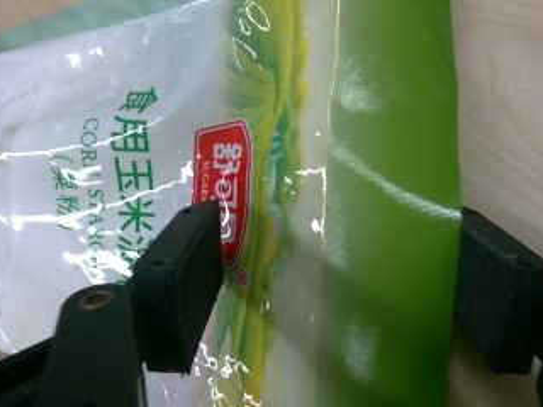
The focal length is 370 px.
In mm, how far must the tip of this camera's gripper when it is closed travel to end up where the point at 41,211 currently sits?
85

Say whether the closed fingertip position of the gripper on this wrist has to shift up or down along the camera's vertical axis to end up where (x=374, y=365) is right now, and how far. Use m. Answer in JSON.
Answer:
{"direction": "down", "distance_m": 0.031}

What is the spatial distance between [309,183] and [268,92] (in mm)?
39

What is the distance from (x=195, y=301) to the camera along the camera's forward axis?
7.4cm

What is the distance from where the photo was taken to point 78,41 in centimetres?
12.2

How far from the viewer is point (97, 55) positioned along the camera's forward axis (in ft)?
0.39

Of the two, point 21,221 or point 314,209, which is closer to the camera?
point 314,209

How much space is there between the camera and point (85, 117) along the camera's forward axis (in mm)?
113

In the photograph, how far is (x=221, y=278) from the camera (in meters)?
0.09

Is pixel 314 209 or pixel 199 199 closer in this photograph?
pixel 314 209

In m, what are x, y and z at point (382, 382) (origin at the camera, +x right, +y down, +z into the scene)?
(0.027, 0.044, 0.088)

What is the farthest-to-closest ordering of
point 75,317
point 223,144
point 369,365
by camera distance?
1. point 223,144
2. point 369,365
3. point 75,317

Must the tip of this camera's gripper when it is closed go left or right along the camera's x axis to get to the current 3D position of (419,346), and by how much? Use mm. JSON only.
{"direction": "right", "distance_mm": 18}

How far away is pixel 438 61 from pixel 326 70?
2.6cm

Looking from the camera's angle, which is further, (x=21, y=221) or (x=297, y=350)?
(x=21, y=221)

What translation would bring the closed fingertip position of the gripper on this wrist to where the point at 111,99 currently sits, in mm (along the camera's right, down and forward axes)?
(-64, -40, 3)

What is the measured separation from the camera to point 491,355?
0.226ft

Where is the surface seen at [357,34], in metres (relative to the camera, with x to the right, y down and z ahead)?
(0.020, -0.038, 0.083)

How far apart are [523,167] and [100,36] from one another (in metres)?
0.14

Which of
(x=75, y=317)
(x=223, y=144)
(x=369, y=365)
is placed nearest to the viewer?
(x=75, y=317)

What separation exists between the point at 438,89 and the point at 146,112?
8.0 centimetres

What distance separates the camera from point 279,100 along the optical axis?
0.10 metres

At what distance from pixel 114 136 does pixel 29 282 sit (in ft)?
0.17

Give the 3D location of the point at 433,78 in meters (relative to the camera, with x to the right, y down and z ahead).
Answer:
(0.036, -0.028, 0.080)

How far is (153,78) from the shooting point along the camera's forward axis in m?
0.12

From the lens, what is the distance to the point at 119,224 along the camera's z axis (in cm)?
11.3

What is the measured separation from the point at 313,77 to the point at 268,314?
65 mm
